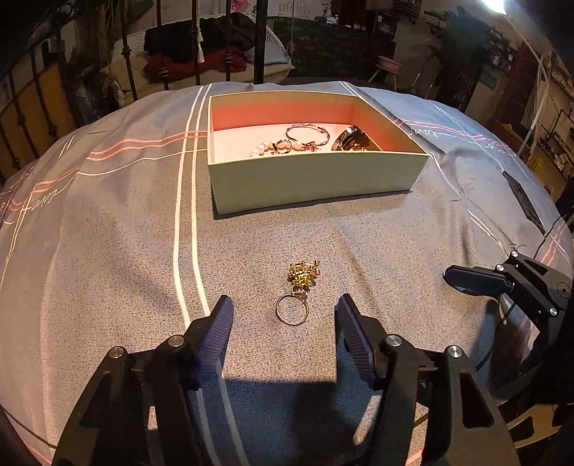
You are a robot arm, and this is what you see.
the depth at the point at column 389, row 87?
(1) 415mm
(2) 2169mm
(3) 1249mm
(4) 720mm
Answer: (2) 2169mm
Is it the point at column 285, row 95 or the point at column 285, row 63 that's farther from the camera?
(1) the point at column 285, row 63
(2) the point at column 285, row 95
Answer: (1) the point at column 285, row 63
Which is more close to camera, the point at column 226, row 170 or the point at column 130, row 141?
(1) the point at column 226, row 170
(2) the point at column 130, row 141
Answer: (1) the point at column 226, row 170
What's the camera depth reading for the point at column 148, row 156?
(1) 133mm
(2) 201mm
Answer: (2) 201mm
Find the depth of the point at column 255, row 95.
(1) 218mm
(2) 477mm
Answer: (1) 218mm
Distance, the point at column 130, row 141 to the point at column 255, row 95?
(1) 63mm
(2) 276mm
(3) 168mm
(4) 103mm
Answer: (3) 168mm
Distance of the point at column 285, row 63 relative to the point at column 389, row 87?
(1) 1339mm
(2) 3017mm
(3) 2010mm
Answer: (3) 2010mm
